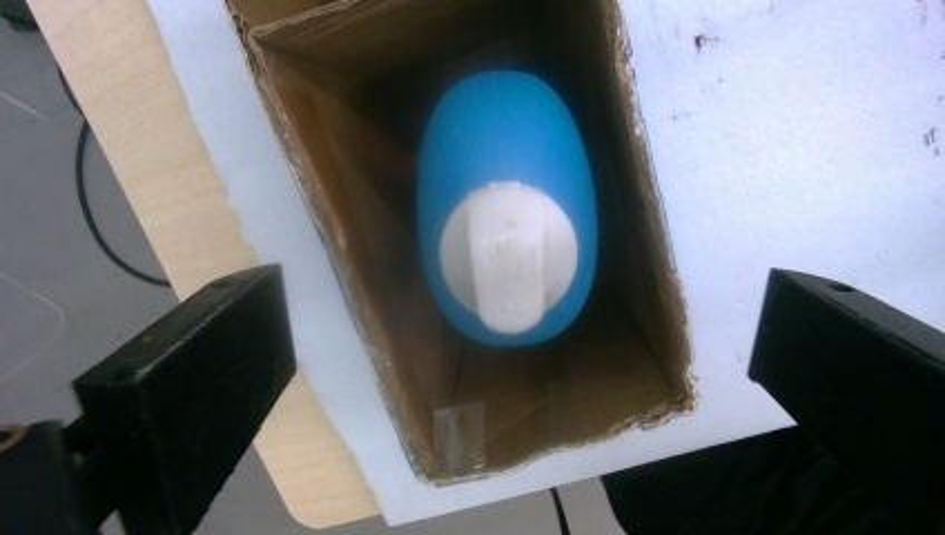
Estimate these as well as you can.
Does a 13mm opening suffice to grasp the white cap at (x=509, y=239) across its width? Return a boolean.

False

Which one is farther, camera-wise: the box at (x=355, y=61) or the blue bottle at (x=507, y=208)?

box

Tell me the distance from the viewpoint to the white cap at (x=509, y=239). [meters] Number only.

0.106

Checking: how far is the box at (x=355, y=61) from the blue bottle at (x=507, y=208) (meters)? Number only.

0.123

